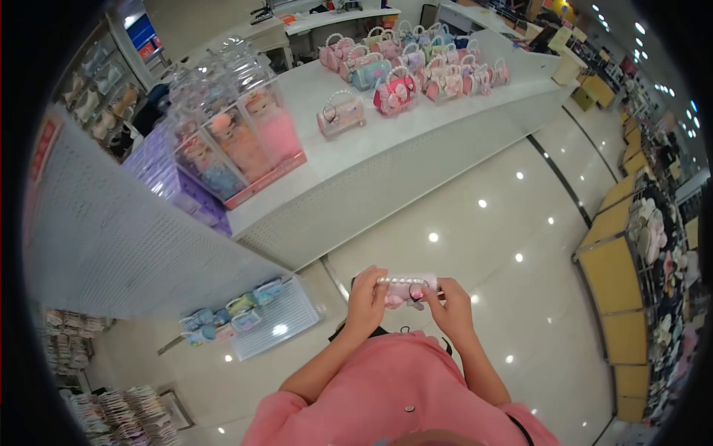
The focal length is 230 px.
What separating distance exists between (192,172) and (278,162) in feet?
0.824

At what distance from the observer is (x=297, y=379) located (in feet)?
1.185

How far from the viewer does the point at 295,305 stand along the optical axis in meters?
1.185

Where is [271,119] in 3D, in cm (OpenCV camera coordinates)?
(-24.0, -29.0, 46.3)

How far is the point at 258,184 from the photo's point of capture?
1.940ft

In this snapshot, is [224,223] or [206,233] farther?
[224,223]

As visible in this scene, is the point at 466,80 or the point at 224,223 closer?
the point at 224,223

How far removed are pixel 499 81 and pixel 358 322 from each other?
48.83 inches

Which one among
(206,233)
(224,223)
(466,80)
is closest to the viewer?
(206,233)

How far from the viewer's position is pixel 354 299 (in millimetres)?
396

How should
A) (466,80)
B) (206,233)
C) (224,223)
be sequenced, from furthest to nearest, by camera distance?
(466,80), (224,223), (206,233)

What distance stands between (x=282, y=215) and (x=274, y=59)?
2.203 m

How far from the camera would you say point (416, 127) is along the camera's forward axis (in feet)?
2.365

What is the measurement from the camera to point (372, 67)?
67.8cm

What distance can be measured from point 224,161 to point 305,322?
990mm

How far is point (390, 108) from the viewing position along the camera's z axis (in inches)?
26.34

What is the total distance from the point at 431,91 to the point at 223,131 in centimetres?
74.2

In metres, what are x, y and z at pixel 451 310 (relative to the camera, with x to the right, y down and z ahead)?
(0.149, 0.132, 0.386)

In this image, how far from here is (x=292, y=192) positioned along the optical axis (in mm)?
640

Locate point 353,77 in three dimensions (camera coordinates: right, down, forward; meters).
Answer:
(-0.061, -0.616, 0.713)

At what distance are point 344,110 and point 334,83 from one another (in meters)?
0.368

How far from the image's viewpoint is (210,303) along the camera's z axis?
814 millimetres
